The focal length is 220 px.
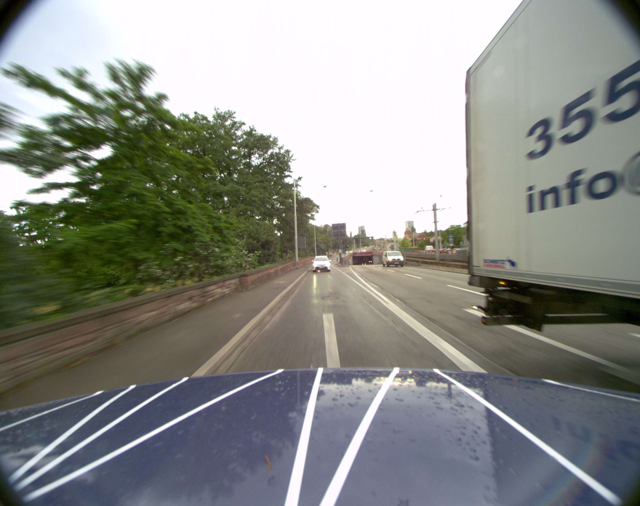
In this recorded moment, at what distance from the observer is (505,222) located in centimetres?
251

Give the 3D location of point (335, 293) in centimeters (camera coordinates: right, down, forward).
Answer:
(59, 155, 919)

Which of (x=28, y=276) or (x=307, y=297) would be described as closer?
(x=28, y=276)

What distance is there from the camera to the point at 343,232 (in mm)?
47955

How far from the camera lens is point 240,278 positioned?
32.6ft

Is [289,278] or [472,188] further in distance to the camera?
[289,278]

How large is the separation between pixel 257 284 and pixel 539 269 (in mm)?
10690

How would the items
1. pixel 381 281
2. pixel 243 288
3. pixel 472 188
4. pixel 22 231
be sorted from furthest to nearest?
pixel 22 231 > pixel 381 281 > pixel 243 288 > pixel 472 188

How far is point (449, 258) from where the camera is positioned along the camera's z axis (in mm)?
3758

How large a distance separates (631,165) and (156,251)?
11.0m

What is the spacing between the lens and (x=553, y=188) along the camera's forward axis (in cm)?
197

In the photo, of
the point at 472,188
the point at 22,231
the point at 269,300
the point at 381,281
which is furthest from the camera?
the point at 22,231

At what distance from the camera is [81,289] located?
6.41m

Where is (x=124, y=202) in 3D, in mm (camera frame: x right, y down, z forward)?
(-6704, -1795, 7672)

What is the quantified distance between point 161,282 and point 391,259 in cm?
2409

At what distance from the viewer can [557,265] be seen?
1.98m

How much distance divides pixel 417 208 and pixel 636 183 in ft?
109

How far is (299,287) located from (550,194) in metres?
10.7

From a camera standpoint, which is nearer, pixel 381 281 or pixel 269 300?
pixel 269 300

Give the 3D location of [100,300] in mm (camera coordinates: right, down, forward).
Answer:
(-5977, 1217, 6089)

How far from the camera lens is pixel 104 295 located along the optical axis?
7.19 m

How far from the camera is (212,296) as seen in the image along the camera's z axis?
7.41m

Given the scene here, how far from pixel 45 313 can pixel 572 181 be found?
8305 mm
